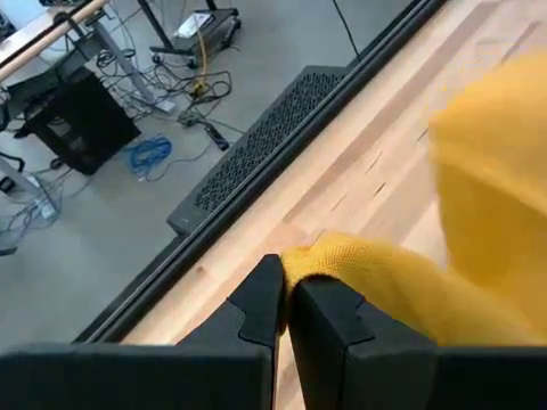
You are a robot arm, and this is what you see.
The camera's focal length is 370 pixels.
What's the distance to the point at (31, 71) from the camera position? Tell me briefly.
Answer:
Estimated at 6.9 feet.
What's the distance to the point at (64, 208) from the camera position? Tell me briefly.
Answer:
Estimated at 7.2 feet.
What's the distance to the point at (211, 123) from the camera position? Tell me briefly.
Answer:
Estimated at 7.1 feet.
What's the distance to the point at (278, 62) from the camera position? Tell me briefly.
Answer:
Estimated at 7.6 feet.
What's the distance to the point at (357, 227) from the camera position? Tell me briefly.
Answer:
Estimated at 1.3 feet.
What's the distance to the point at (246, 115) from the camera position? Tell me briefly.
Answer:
Estimated at 6.8 feet.
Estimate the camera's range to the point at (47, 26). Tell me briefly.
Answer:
Roughly 6.0 feet.
